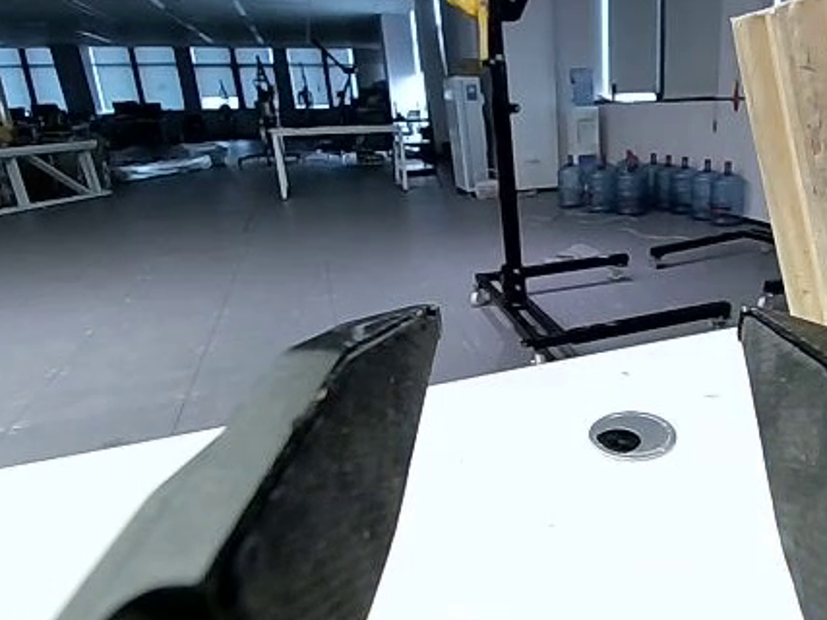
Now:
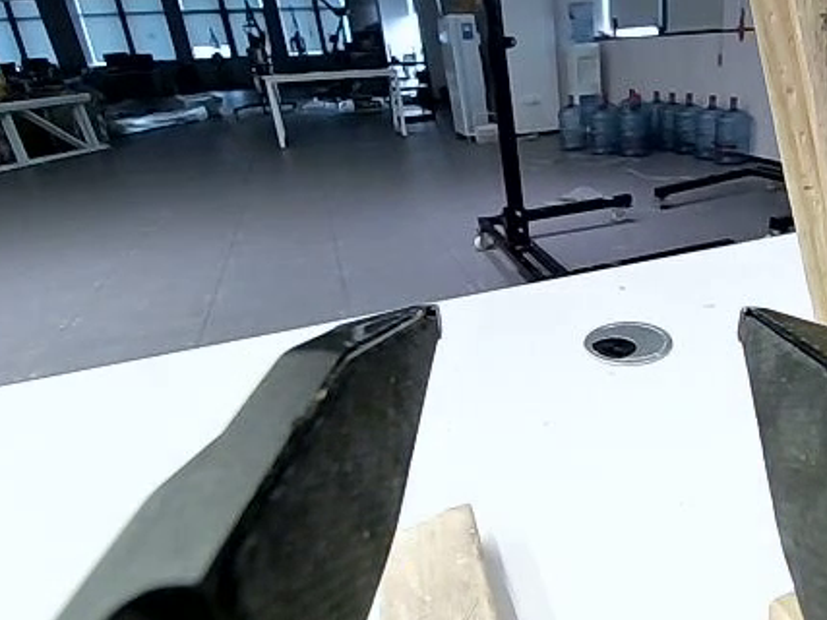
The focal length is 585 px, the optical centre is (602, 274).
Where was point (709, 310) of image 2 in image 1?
[713, 401]
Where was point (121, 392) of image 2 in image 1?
[126, 478]
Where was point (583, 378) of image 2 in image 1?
[588, 473]
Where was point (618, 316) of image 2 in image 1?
[622, 405]
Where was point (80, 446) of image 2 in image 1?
[85, 537]
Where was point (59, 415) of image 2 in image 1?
[64, 502]
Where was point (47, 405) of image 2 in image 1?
[52, 490]
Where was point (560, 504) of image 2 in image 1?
[567, 617]
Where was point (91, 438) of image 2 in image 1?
[97, 529]
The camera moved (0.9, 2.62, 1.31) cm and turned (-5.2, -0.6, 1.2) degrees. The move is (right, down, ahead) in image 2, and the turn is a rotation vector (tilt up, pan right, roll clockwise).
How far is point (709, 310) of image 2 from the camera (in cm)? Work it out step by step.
Match in image 1: (713, 401)
Lens distortion: small
Corrected for the turn = (713, 401) rotated by (5.2, 0.6, -1.2) degrees = (720, 344)
Parallax in y = 344 - 310 = 34 px
Pixels from centre = 344 - 274 = 70 px
Depth = (focal length * move down - pixels from centre * move ahead) / parallax = (585 * 2.62 - 70 * 1.31) / 34 = (1532.7 - 91.7) / 34 = 1441 / 34 = 42.4 cm
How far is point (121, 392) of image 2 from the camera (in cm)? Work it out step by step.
Match in image 1: (126, 478)
Lens distortion: small
Corrected for the turn = (126, 478) rotated by (5.2, 0.6, -1.2) degrees = (153, 428)
Parallax in y = 428 - 392 = 36 px
Pixels from centre = 428 - 274 = 154 px
Depth = (focal length * move down - pixels from centre * move ahead) / parallax = (585 * 2.62 - 154 * 1.31) / 36 = (1532.7 - 201.74) / 36 = 1330.96 / 36 = 37.0 cm
